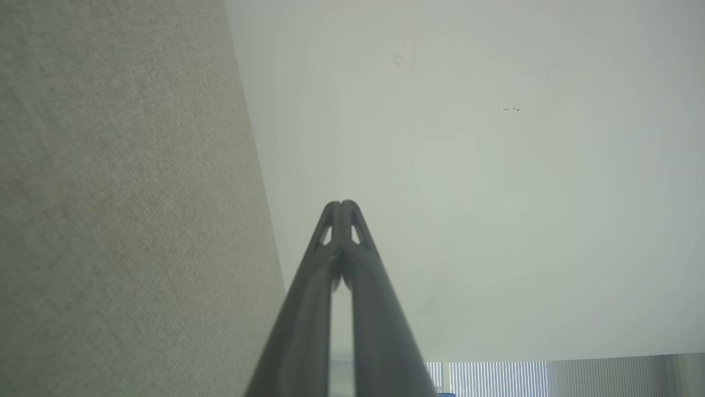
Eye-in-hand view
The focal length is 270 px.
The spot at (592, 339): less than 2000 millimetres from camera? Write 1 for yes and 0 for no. 1
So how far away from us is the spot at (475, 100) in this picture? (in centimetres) about 55.7 centimetres
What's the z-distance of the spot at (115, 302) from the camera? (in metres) about 0.148 metres
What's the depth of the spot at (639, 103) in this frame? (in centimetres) about 54.5 centimetres
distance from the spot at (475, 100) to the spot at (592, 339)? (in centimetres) about 98.7 centimetres
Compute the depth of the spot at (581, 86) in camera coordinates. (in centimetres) about 53.7 centimetres
